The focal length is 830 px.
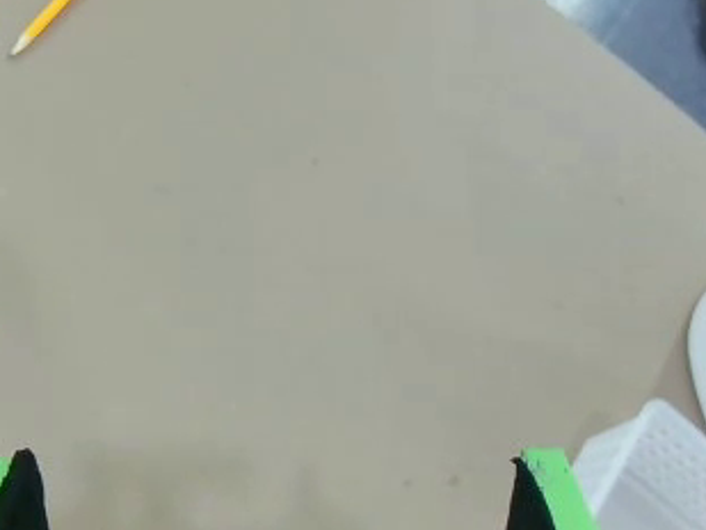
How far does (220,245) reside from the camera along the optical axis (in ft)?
1.457

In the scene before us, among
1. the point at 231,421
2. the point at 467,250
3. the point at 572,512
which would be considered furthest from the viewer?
the point at 467,250

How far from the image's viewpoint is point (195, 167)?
1.486 feet

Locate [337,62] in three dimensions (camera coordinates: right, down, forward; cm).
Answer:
(-0.9, -12.2, 49.3)

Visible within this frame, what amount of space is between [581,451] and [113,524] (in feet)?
0.856

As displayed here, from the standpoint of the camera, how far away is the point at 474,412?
1.481 ft

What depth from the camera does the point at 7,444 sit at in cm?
38.8

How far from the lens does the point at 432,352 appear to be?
45.5 centimetres

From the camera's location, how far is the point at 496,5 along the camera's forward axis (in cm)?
53.6

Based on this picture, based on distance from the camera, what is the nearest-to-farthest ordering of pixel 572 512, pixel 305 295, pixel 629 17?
pixel 572 512, pixel 305 295, pixel 629 17

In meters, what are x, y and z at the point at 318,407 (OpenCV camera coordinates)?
(-0.018, 0.075, 0.432)

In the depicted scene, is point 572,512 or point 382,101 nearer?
point 572,512

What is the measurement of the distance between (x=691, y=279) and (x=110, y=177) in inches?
14.35

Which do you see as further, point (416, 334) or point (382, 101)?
point (382, 101)

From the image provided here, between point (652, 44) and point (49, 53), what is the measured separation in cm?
158.7

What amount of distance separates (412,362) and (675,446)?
0.150m

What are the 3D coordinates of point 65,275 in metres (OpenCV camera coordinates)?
(-0.152, 0.006, 0.420)

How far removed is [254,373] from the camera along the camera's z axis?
43.0 cm

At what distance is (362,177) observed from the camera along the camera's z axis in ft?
1.560

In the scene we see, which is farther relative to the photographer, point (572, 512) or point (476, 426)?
point (476, 426)

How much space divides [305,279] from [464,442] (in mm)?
125

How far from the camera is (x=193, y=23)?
18.84 inches

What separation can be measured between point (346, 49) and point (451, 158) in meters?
0.093
